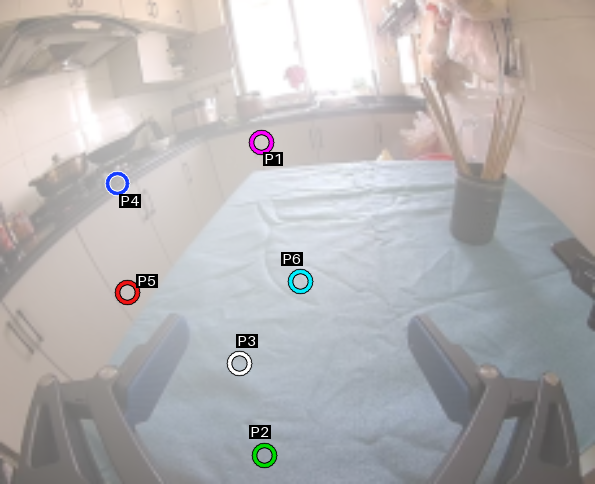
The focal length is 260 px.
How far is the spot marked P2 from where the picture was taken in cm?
14.0

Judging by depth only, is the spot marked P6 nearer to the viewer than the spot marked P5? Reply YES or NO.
YES

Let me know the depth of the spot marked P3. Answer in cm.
21.8

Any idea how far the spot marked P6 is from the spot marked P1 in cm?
144.4

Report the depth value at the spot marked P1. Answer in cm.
156.0

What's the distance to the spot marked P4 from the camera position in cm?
86.8

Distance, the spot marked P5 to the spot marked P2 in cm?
101.2

